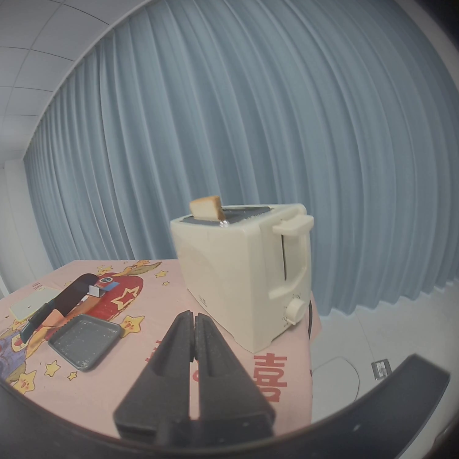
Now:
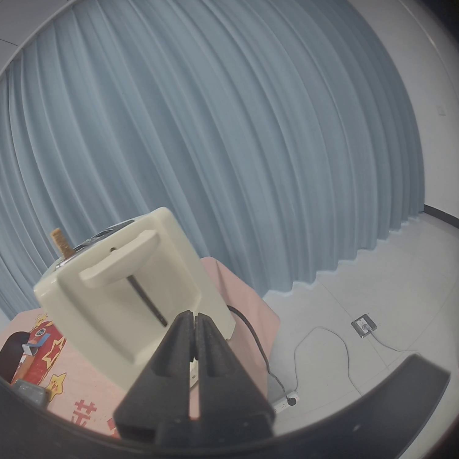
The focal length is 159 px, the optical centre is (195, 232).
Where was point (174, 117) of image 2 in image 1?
[263, 123]
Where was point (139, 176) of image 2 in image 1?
[220, 169]
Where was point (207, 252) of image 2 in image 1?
hidden
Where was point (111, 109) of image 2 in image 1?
[205, 103]
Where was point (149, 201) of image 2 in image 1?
[224, 194]
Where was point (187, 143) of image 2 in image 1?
[270, 150]
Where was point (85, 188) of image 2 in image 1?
[166, 168]
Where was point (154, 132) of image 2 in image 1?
[243, 133]
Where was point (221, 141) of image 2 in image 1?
[302, 155]
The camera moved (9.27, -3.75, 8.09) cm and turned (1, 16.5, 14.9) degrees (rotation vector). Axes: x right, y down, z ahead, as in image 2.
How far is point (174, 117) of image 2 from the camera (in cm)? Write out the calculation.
Match in image 1: (263, 123)
Lens distortion: too large to triangulate
Depth by eye ≈ 68.8 cm
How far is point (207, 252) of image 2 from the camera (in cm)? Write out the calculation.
Match in image 1: hidden, so can't triangulate
Depth by eye ≈ 88.9 cm
